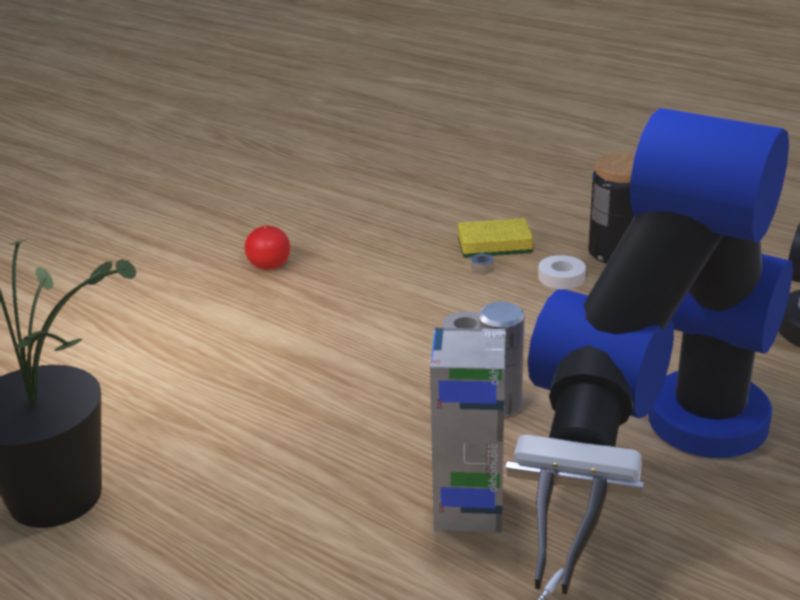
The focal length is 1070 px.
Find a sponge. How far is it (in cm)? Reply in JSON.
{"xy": [495, 237], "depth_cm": 162.0}
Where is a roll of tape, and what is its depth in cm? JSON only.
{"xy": [561, 272], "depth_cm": 153.6}
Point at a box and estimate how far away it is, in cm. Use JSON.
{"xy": [467, 428], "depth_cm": 104.1}
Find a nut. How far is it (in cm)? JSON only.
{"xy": [482, 264], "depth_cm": 156.9}
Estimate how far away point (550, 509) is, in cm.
113.4
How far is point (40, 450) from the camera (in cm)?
106.6
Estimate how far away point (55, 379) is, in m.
1.150
